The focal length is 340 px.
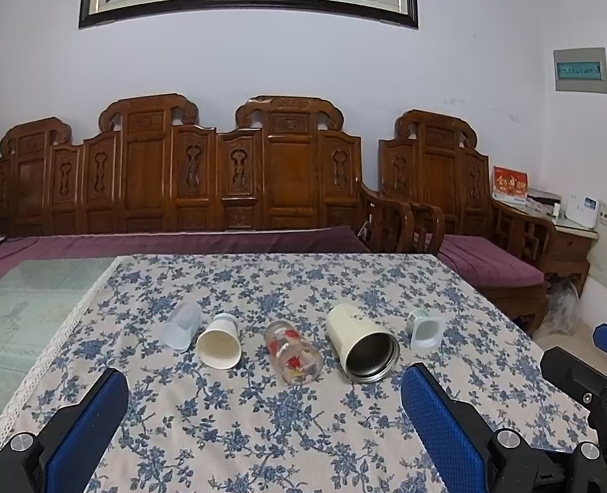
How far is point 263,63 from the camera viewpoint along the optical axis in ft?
4.932

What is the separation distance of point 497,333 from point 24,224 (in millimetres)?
2117

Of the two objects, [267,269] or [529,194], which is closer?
[267,269]

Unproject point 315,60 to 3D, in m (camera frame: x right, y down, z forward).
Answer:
(0.082, -0.941, 1.534)

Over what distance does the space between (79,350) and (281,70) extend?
1.520 meters

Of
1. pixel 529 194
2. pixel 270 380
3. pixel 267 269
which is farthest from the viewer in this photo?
pixel 529 194

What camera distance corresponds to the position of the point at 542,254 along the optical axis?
1.327m

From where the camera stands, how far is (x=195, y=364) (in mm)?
501

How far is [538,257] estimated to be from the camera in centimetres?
134.3

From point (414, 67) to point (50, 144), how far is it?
2.000 m

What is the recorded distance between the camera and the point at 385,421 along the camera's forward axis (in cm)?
41.5

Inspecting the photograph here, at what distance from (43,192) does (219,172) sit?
39.04 inches

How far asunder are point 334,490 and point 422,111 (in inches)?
71.00

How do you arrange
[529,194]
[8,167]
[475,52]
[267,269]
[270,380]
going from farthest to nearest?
[529,194], [475,52], [8,167], [267,269], [270,380]

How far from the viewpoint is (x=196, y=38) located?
1.410m

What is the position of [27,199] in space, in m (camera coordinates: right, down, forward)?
(-1.492, -0.296, 1.396)

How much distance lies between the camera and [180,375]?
47.4 cm

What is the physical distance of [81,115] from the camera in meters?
1.419

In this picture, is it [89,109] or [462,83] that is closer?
[89,109]

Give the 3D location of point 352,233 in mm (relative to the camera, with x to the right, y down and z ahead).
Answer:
(228, -60, 1553)

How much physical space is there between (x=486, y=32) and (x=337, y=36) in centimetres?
100.8

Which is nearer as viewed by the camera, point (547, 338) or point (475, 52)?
point (547, 338)

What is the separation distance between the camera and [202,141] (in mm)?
1531
